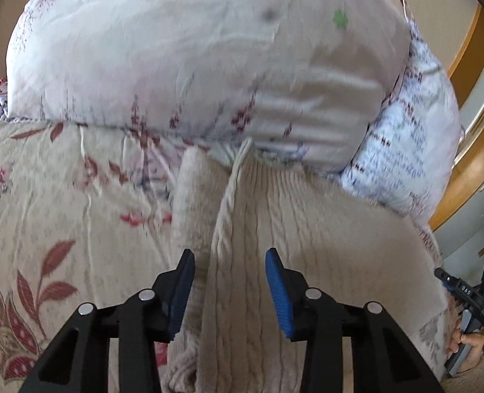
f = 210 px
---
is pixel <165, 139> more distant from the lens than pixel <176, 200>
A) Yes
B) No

A

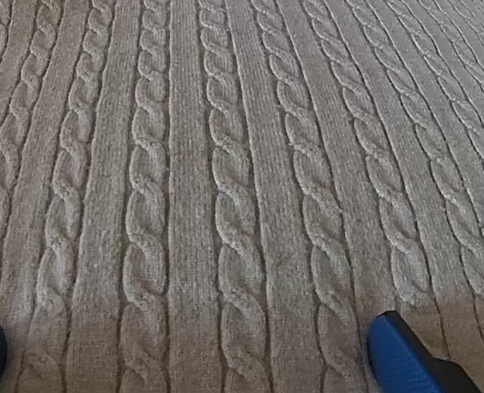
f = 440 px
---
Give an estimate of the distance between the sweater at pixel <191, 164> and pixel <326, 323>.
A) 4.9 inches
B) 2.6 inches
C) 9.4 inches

B

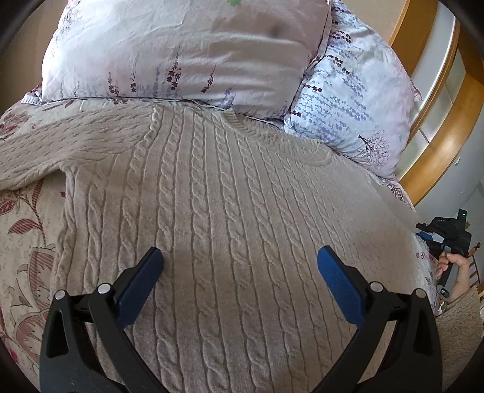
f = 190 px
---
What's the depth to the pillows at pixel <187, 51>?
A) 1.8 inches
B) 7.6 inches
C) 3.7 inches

B

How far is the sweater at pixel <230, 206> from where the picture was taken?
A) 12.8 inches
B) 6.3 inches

B

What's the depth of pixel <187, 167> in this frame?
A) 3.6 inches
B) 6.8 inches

B

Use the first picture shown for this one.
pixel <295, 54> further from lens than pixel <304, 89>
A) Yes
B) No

B

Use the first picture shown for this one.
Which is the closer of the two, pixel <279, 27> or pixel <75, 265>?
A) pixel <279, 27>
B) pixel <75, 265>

B

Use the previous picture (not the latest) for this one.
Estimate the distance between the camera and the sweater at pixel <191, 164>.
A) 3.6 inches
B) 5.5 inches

B

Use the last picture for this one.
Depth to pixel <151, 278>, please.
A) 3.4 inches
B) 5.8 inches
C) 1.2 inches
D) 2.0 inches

A

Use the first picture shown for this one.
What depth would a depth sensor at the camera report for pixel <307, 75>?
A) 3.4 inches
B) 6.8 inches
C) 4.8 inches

B

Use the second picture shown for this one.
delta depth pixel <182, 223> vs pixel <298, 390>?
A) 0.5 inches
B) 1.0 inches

B

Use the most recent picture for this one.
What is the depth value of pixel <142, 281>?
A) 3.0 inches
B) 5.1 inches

A

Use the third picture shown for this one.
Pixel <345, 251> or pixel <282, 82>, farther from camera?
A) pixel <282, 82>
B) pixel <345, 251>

A

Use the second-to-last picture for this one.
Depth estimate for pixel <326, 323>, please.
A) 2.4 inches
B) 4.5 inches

B

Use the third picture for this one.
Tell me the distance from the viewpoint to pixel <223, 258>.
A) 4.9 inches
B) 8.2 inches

A

